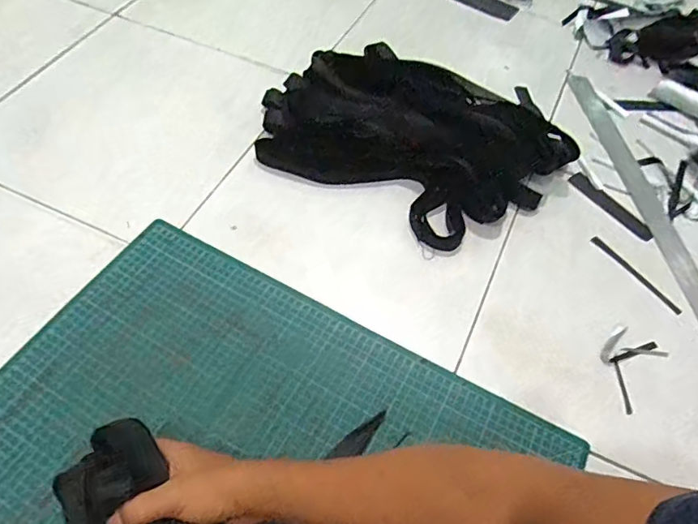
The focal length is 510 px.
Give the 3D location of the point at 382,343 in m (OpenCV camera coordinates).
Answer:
(0.040, 0.096, 0.596)

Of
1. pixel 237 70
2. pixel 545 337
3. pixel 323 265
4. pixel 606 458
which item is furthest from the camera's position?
pixel 237 70

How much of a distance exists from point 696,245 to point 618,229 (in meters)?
0.107

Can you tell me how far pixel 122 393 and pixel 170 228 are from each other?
0.221m

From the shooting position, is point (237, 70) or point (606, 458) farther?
point (237, 70)

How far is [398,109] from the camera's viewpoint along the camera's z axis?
74.9cm

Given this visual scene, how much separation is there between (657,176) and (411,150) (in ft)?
1.222

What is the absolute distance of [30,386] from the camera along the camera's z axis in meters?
0.560

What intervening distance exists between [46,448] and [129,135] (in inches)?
17.95

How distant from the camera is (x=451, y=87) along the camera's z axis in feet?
2.503

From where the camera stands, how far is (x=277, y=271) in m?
0.667

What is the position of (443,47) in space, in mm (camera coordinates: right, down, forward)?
(174, -392, 922)

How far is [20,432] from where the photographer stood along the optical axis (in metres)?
0.535

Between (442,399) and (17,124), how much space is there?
0.745m

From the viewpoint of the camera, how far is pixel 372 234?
681mm

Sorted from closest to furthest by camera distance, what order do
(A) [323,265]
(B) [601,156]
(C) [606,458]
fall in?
1. (C) [606,458]
2. (A) [323,265]
3. (B) [601,156]

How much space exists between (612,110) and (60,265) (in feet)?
2.795

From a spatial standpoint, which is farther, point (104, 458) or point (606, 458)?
point (606, 458)

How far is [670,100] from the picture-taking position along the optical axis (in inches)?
32.23

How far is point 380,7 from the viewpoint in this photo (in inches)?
37.82

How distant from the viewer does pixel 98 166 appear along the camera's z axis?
0.739m

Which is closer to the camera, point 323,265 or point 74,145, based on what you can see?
point 323,265

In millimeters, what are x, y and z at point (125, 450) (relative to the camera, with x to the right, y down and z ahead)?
(-190, 160, 438)
